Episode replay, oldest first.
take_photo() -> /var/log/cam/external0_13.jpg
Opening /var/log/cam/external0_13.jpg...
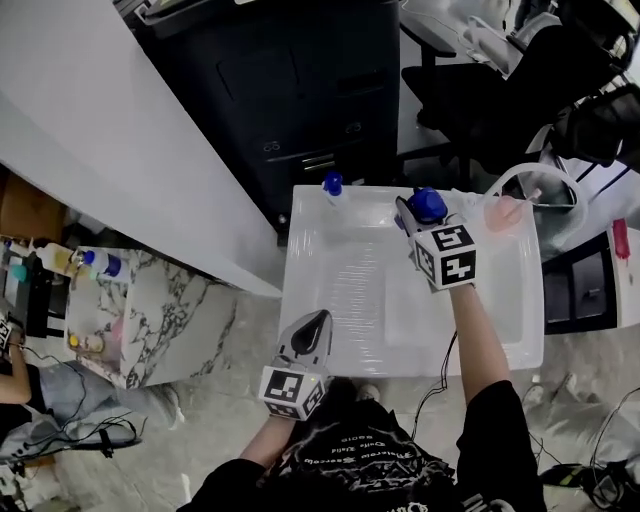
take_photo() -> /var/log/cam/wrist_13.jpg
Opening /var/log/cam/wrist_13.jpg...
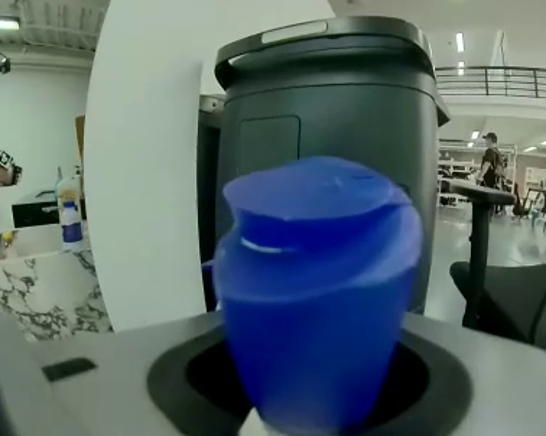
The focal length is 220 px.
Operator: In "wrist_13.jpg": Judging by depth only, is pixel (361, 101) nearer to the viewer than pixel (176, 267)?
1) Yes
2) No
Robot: 1) Yes
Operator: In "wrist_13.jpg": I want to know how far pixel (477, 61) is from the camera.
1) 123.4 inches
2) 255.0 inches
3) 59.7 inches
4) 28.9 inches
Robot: 1) 123.4 inches
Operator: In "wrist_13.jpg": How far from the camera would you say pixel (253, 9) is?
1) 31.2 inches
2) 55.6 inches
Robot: 2) 55.6 inches
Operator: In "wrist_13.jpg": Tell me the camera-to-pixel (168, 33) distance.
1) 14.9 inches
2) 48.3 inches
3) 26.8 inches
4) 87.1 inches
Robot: 1) 14.9 inches
